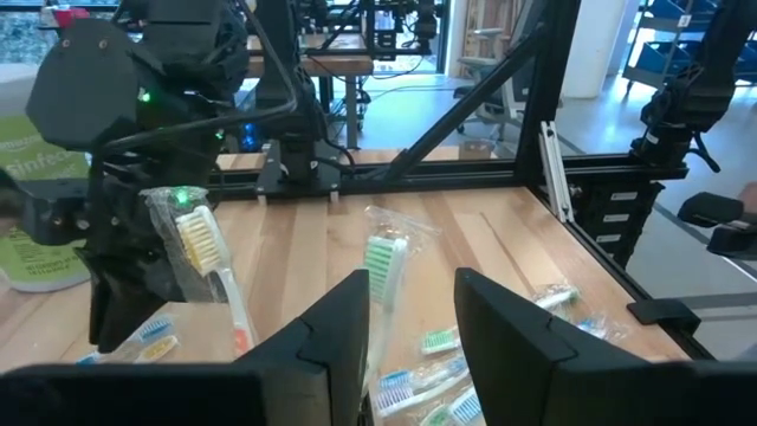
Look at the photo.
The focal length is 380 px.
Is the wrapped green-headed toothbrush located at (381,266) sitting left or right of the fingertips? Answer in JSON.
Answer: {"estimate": "left"}
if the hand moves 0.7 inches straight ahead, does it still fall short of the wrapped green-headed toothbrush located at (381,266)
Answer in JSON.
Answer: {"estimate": true}
